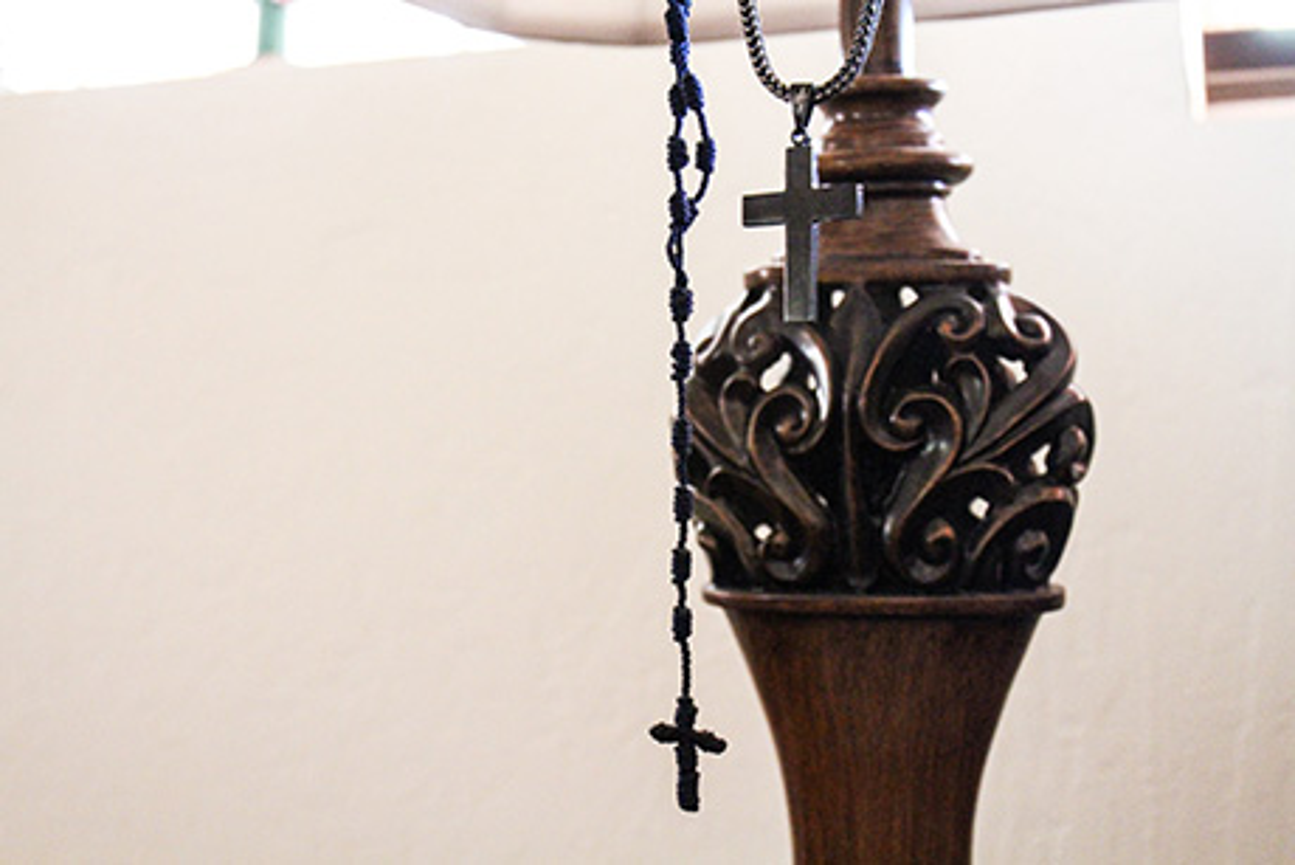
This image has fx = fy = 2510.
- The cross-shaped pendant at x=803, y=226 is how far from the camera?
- Roughly 0.700 m
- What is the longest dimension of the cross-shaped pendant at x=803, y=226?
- Roughly 0.050 m
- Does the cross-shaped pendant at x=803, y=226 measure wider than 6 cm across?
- No
